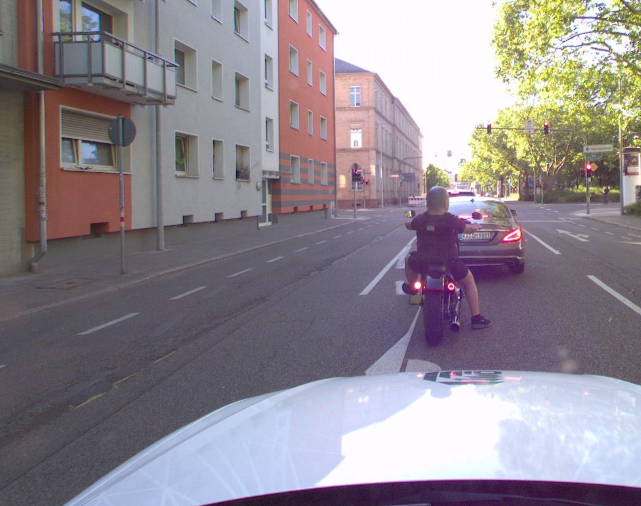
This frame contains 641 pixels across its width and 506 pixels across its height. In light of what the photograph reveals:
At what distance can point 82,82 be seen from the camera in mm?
11447

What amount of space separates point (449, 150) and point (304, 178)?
27.8 meters

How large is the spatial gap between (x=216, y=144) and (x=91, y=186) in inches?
244

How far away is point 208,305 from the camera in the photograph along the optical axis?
7856 millimetres

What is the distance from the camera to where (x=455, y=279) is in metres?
5.10

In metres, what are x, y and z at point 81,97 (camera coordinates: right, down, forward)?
(-5.15, -3.57, 12.39)

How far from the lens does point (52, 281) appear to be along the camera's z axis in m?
10.8

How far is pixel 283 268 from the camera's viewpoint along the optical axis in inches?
440

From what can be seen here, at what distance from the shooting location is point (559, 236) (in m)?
14.4

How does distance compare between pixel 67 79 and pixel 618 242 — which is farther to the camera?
pixel 618 242

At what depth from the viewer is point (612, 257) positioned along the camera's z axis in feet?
31.5

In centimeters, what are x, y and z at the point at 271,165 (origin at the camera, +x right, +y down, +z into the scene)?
(-195, -393, 2259)

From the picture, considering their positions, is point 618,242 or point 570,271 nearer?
point 570,271

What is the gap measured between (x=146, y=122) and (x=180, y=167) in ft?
8.68

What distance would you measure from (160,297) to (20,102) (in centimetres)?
547

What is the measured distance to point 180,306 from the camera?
313 inches

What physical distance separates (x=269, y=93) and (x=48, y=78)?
1256 cm

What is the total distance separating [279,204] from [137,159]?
9.91 metres

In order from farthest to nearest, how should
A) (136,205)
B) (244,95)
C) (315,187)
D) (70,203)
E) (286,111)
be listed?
(315,187) → (286,111) → (244,95) → (136,205) → (70,203)

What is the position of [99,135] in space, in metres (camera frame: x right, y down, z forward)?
(-5.11, -2.93, 13.36)

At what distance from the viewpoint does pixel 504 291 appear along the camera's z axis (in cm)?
700

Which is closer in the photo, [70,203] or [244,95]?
[70,203]

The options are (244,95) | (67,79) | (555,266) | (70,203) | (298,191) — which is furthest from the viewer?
(298,191)
